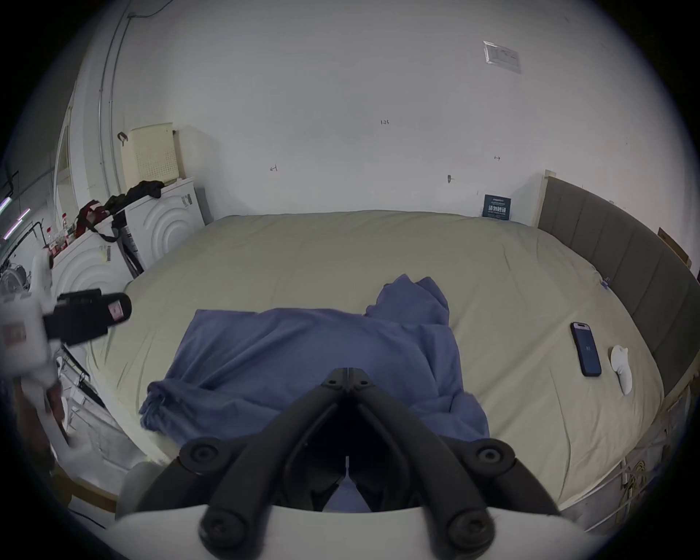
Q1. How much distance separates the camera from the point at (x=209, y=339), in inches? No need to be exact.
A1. 14 in.

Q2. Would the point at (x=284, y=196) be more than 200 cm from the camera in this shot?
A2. No.

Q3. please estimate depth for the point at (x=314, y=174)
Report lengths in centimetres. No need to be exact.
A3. 104 cm.

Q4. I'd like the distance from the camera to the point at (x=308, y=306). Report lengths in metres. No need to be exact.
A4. 0.45 m.

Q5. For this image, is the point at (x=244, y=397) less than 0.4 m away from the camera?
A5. Yes.

